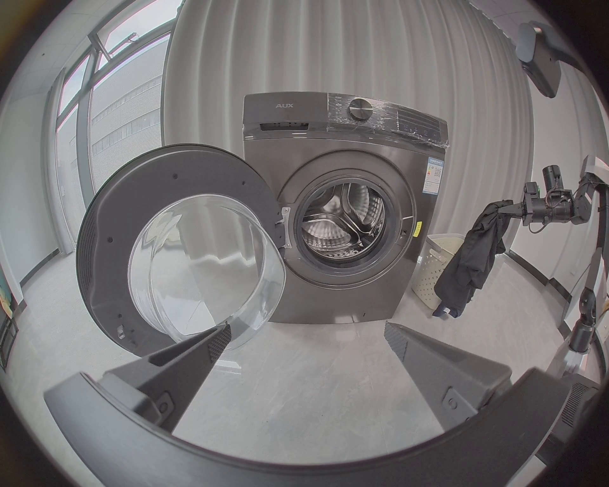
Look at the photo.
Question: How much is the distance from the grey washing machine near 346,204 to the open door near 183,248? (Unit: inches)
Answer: A straight line from the grey washing machine near 346,204 to the open door near 183,248 would be 26.3 inches long.

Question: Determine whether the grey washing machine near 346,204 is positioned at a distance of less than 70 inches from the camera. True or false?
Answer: True.

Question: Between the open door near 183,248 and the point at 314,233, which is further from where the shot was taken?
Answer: For the point at 314,233 versus the open door near 183,248, the deeper object is the point at 314,233.

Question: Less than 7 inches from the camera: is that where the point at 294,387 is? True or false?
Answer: False.

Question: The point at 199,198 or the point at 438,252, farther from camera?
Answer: Checking the point at 199,198 against the point at 438,252, the farther from the camera turns out to be the point at 438,252.

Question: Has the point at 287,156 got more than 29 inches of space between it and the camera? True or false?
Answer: False.

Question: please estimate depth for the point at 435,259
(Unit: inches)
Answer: In camera coordinates, the point at 435,259 has a depth of 27.3 inches.

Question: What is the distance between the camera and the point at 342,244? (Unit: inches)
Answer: The range from the camera to the point at 342,244 is 32.3 inches.

